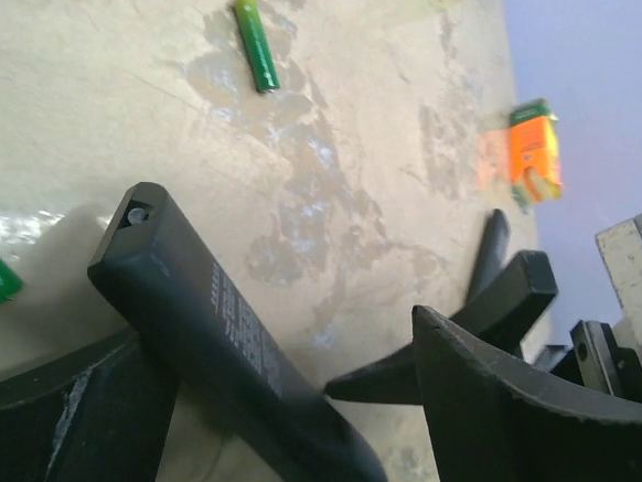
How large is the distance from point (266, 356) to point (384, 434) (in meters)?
0.154

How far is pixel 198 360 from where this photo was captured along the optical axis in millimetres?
113

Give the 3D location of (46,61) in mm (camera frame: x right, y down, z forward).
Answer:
(-86, -57, 135)

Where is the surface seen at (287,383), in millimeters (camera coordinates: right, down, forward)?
(-12, 49, 147)

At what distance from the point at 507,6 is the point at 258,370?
77.9 centimetres

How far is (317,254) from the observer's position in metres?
0.229

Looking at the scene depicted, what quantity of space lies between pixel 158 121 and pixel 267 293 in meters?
0.086

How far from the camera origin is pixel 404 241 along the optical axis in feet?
1.011

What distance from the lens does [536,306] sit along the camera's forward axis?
14.9 centimetres

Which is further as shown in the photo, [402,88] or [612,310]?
[612,310]

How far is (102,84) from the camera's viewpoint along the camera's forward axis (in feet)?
0.486

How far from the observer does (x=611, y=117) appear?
2.056 feet

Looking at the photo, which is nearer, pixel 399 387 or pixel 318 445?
pixel 318 445

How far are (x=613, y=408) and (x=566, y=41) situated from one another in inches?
29.62

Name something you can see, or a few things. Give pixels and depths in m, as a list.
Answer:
- remote control [217, 321]: 0.115 m
- table [129, 89]: 0.156 m
- green battery [256, 43]: 0.201 m
- orange carton [535, 150]: 0.563 m

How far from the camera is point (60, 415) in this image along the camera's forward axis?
0.073 metres

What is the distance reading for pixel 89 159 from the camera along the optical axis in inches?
5.57

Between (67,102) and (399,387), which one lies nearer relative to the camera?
(67,102)
